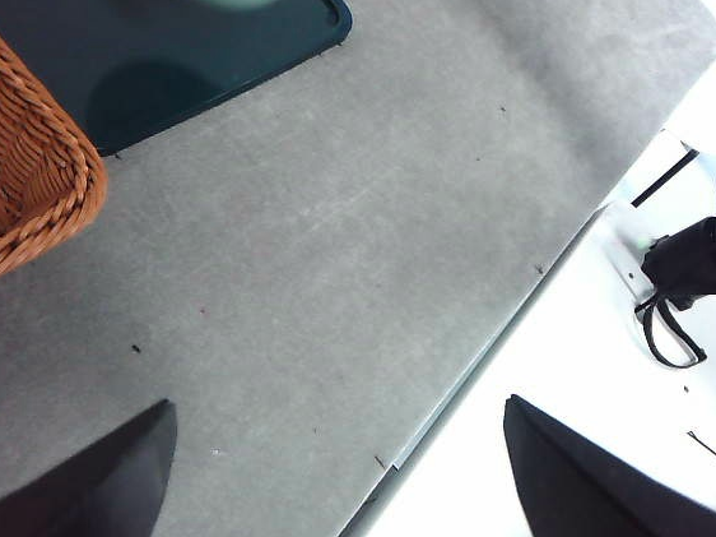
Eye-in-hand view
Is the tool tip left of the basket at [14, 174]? no
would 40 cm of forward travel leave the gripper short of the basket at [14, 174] no
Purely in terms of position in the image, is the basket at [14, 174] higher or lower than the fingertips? higher
